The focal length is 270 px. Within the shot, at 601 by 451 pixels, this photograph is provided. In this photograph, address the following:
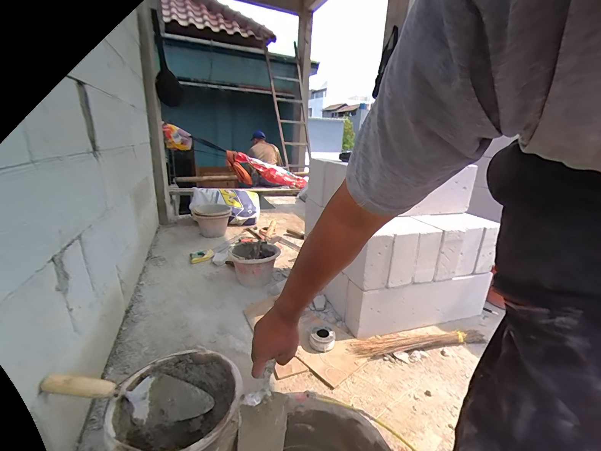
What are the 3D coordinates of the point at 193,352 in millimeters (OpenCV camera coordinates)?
(-268, 318, 686)

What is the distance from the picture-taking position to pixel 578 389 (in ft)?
0.826

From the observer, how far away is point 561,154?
20.4 centimetres

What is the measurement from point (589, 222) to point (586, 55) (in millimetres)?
208

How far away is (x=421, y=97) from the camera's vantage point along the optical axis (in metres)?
0.216

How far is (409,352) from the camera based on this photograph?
3.041 feet

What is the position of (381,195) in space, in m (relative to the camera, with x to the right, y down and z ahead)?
(0.093, -0.035, 0.315)

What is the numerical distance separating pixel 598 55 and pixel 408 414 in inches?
33.07

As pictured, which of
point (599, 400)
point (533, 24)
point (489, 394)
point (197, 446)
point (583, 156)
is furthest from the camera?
point (197, 446)

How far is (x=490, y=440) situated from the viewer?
0.967ft

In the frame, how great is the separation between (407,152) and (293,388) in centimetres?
76.2

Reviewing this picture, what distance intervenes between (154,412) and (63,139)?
0.769m

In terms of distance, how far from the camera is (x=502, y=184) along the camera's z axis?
1.245 feet

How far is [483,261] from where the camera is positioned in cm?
107.2

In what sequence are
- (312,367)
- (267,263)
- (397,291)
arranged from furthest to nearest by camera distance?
1. (267,263)
2. (397,291)
3. (312,367)

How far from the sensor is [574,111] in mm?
173

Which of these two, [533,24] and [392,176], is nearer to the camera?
[533,24]

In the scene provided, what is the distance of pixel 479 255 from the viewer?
104.9 cm

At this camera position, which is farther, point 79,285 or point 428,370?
point 428,370

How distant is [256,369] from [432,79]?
1.788 ft

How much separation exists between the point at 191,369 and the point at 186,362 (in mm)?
22

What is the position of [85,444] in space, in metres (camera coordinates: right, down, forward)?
(-0.494, 0.503, 0.631)

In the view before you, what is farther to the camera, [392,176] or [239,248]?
[239,248]
